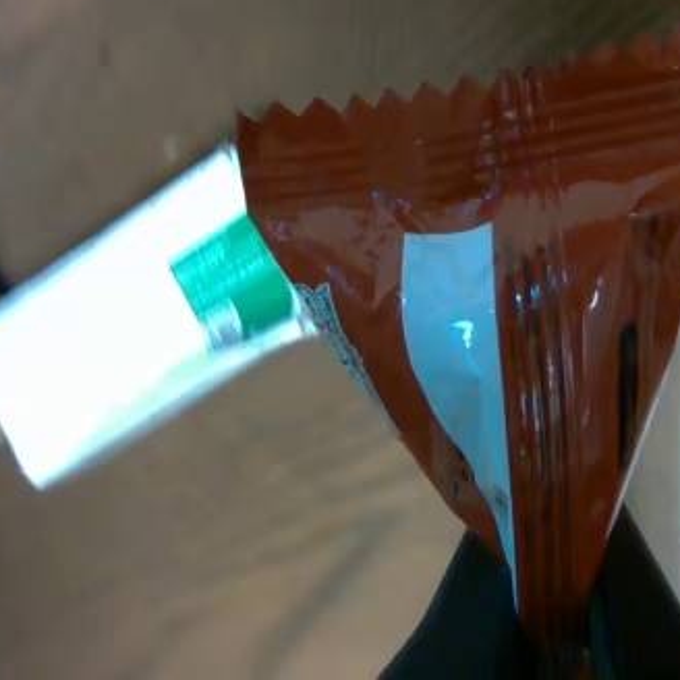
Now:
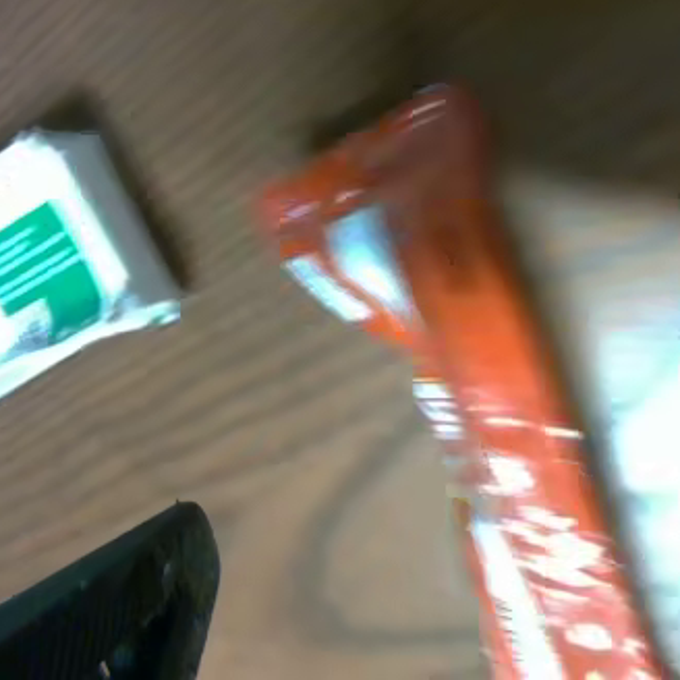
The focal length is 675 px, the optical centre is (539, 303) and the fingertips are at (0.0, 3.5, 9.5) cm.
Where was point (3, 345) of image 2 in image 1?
[198, 344]
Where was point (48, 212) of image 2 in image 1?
[242, 219]
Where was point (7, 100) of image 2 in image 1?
[201, 120]
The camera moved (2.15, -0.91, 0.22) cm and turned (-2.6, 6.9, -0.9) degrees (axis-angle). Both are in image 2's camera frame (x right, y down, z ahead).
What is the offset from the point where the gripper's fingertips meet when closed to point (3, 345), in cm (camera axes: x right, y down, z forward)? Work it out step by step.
Match in image 1: (198, 344)
Lens distortion: small
Corrected for the turn = (198, 344) rotated by (2.6, -6.9, 0.9) degrees = (89, 309)
Disparity in x = 89 - 3 = 86 px
Pixels from centre = 89 - 539 = -450 px
Depth = (focal length * move right - pixels from centre * move ahead) / disparity = (675 * 2.15 - (-450) * 0.22) / 86 = (1451.25 - (-99)) / 86 = 1550.25 / 86 = 18.0 cm
Right of the camera: about -14.5 cm
Down from the camera: about 1.1 cm
Offset = (right, down, depth) - fingertips = (-14.5, 1.1, 18.0) - (0.0, 3.5, 9.5) = (-14.5, -2.4, 8.5) cm
Between the fingers? no
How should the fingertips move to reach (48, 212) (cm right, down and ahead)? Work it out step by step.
Match in image 1: (242, 219)
Lens distortion: small
Corrected for the turn = (242, 219) rotated by (2.6, -6.9, 0.9) degrees = (138, 176)
Disparity in x = 138 - 48 = 90 px
Pixels from centre = 138 - 539 = -401 px
Depth = (focal length * move right - pixels from centre * move ahead) / disparity = (675 * 2.15 - (-401) * 0.22) / 90 = (1451.25 - (-88.22)) / 90 = 1539.47 / 90 = 17.1 cm
Right of the camera: about -12.6 cm
Down from the camera: about -2.3 cm
Offset = (right, down, depth) - fingertips = (-12.6, -2.3, 17.1) - (0.0, 3.5, 9.5) = (-12.6, -5.8, 7.6) cm
Between the fingers? no
